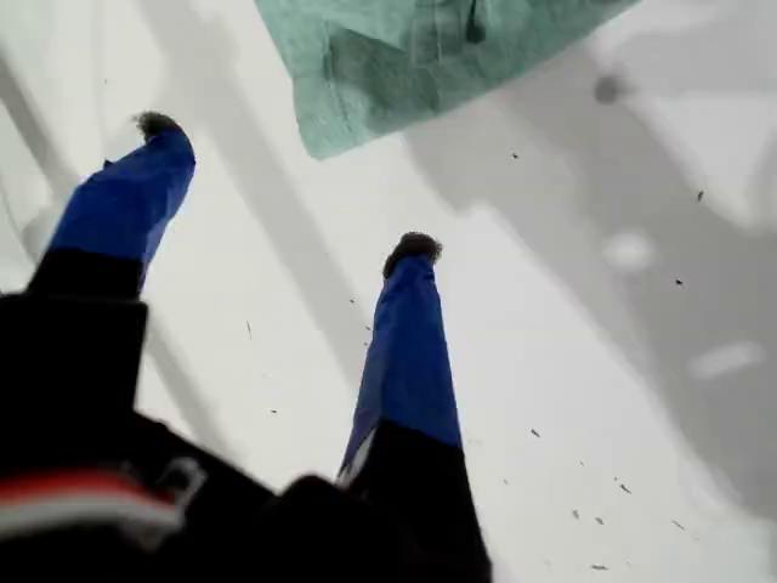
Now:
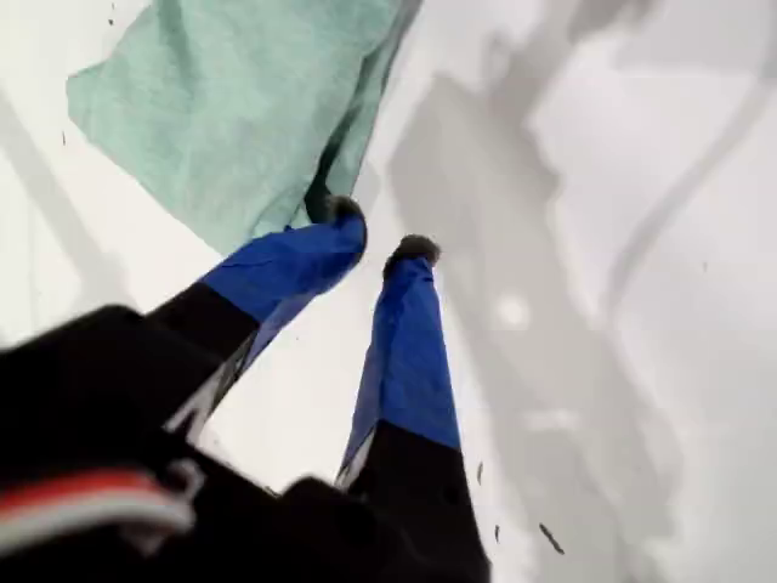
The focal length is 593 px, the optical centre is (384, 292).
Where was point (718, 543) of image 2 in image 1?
out of view
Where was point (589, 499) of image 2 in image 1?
out of view
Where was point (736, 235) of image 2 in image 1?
out of view
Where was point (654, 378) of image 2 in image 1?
out of view
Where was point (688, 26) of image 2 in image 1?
out of view
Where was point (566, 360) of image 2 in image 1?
out of view
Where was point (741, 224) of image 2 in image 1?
out of view
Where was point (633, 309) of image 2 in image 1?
out of view
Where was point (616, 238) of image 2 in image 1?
out of view
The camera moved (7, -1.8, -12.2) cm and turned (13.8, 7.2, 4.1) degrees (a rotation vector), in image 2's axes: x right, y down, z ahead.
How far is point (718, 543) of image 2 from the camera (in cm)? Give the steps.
Match in image 1: out of view, so can't triangulate
Estimated depth: about 25.6 cm
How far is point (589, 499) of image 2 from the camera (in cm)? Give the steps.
Match in image 1: out of view, so can't triangulate
Estimated depth: about 27.6 cm
